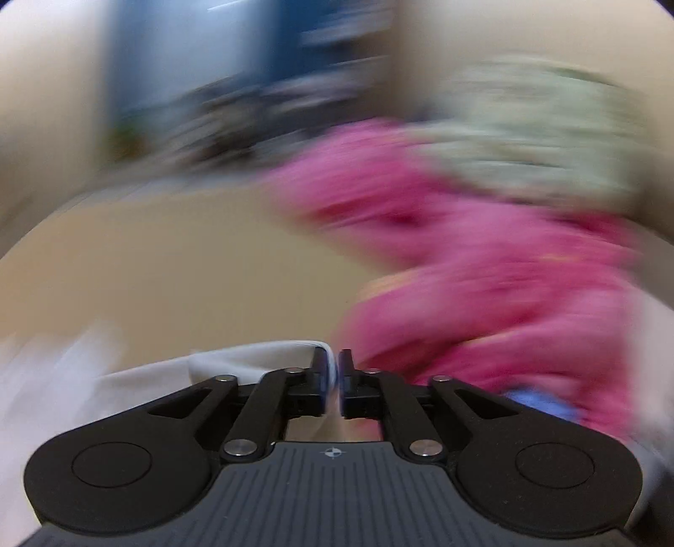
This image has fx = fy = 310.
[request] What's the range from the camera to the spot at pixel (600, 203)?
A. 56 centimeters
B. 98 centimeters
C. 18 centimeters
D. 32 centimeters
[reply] A
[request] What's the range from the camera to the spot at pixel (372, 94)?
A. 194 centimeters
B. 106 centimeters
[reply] A
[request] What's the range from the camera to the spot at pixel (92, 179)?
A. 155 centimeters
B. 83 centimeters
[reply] A
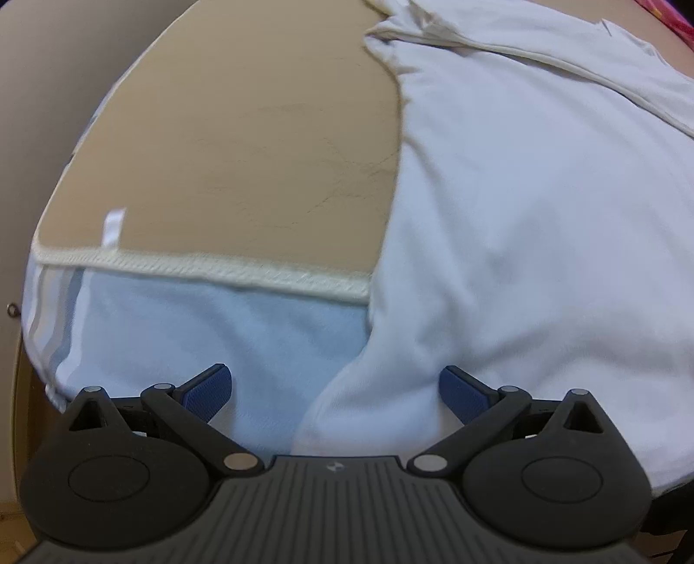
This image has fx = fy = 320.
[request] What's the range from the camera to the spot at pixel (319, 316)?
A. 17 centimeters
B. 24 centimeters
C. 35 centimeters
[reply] A
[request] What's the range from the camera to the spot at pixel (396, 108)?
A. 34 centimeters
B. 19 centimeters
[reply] B
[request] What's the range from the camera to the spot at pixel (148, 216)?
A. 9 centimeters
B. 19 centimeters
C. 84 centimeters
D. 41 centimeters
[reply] B
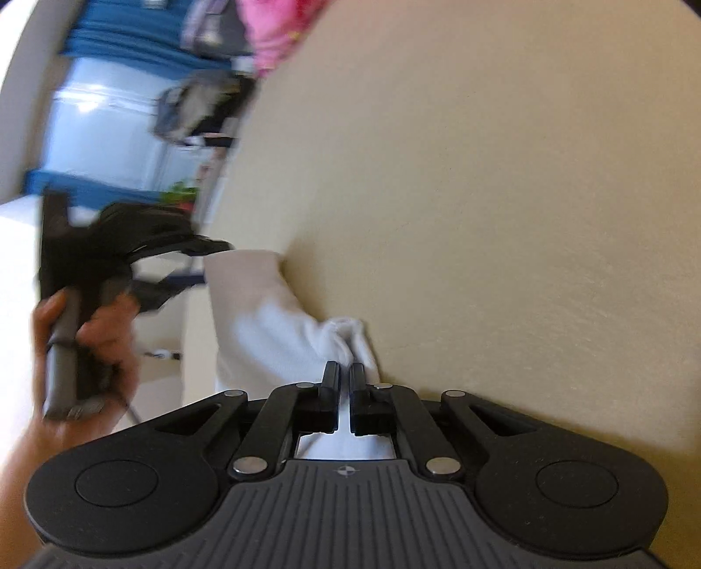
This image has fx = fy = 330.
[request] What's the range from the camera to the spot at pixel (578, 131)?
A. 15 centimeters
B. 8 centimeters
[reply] B
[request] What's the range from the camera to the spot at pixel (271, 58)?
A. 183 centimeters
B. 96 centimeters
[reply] B
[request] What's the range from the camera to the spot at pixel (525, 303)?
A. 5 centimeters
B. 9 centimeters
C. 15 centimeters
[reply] B
